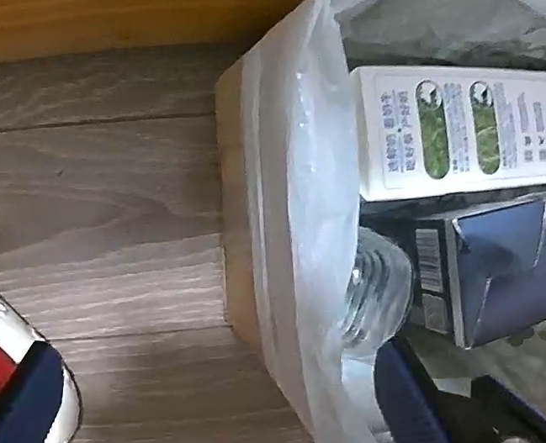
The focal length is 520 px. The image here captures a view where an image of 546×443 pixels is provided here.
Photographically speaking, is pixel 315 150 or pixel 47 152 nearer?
pixel 315 150

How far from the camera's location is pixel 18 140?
0.996 feet

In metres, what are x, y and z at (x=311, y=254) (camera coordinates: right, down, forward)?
(0.011, 0.009, 0.149)

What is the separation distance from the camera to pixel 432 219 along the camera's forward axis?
240 millimetres

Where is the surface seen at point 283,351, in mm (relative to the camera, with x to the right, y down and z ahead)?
(4, 47, 183)

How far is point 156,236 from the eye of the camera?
331mm

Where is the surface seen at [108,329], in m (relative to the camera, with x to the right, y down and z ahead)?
(-0.108, 0.072, 0.326)

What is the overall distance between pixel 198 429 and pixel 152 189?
172mm

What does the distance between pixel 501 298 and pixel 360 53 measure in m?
0.143

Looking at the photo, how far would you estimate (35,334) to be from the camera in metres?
0.299

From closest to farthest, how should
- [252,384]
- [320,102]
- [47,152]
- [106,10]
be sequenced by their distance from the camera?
[320,102]
[106,10]
[47,152]
[252,384]

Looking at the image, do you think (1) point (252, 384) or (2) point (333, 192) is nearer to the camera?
(2) point (333, 192)

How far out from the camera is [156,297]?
33.3 cm

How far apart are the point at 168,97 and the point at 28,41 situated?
0.114 metres

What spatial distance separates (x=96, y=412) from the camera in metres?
0.327

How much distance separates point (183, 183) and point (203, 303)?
0.080 metres

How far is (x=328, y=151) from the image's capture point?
150 millimetres

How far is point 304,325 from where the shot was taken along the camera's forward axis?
15.7 cm

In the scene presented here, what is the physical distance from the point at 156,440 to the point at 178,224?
0.155m

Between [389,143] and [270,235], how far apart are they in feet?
0.380

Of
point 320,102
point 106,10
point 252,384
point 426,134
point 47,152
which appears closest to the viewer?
point 320,102

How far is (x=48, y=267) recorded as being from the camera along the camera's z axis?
31.4 centimetres

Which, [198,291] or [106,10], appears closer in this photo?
[106,10]
